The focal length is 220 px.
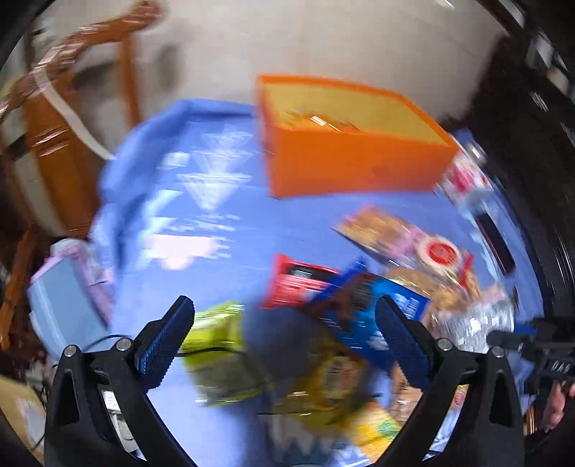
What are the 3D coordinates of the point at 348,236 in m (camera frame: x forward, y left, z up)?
(0.282, -0.084, 0.000)

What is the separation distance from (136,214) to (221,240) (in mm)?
220

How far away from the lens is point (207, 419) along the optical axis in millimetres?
157

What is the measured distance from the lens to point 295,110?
15.92 inches

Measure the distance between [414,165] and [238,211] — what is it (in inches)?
11.08

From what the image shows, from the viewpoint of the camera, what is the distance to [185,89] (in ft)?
1.28

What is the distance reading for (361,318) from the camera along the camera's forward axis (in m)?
0.17

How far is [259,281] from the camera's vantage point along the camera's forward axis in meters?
0.25

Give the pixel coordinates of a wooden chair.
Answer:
(68, 91)

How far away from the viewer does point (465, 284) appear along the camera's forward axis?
0.23 m

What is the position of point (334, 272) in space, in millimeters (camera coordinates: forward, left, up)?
(239, -55, -40)

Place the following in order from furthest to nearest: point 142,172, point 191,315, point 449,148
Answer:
point 142,172 > point 449,148 > point 191,315

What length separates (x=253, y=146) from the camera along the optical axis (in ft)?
1.25

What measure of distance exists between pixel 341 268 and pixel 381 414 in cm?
18.0

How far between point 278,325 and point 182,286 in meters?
0.12

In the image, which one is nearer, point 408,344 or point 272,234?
point 408,344

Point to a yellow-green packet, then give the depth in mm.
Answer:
(219,331), 198 mm

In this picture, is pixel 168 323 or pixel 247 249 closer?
pixel 168 323

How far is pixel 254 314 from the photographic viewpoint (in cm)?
22.7
